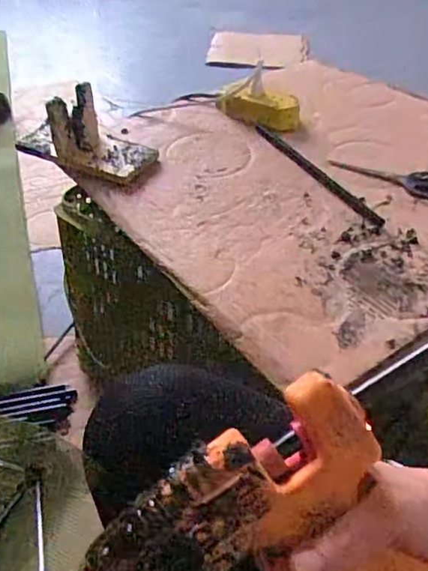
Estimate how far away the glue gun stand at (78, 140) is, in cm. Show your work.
Edges: (47, 101), (130, 184)
Real size ~ 16.2 cm
Apparent size = sqrt((130 - 47)**2 + (184 - 101)**2) = 117 px
Focal length ~ 560 px
Depth = focal length * real size / apparent size = 560 * 16.2 / 117 = 77.5 cm
